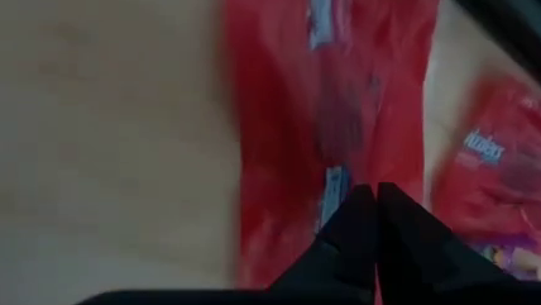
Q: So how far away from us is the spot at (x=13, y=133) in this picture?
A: 9.4 centimeters
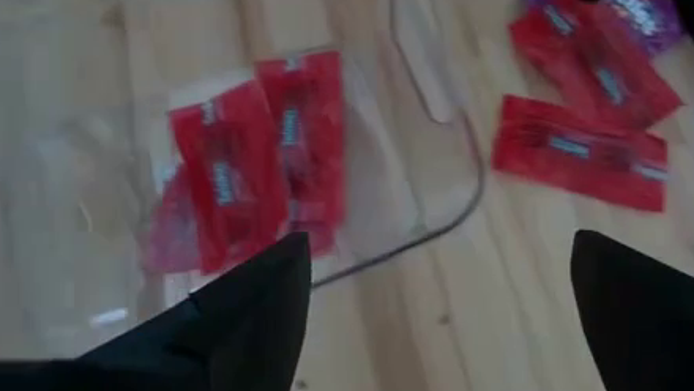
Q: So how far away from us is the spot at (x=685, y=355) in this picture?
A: 6.8 centimeters
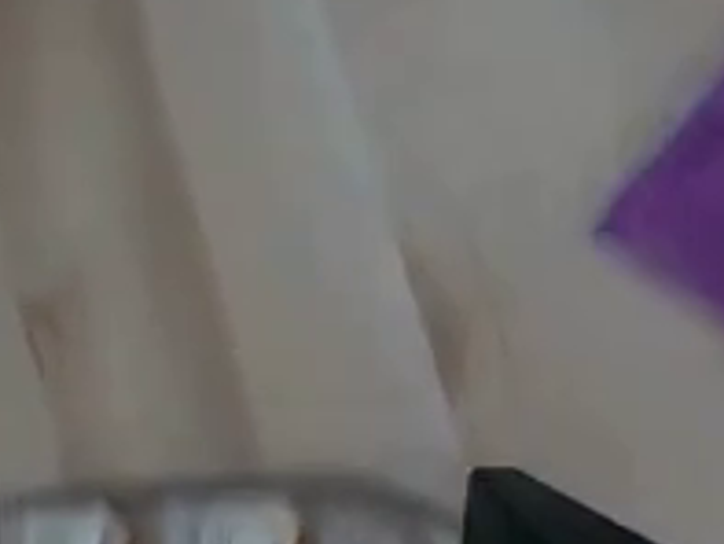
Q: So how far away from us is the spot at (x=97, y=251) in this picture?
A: 27.8 centimeters
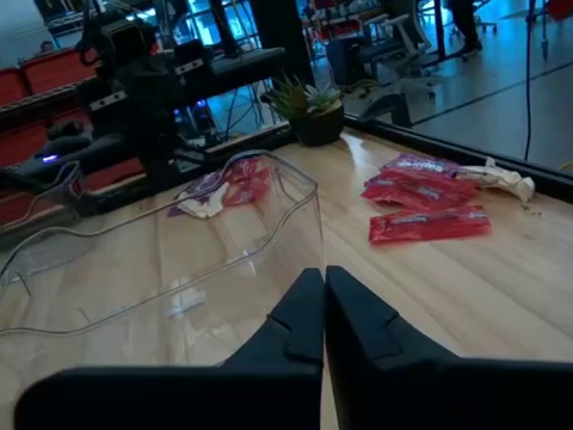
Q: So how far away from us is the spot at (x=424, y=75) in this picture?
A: 477.8 centimeters
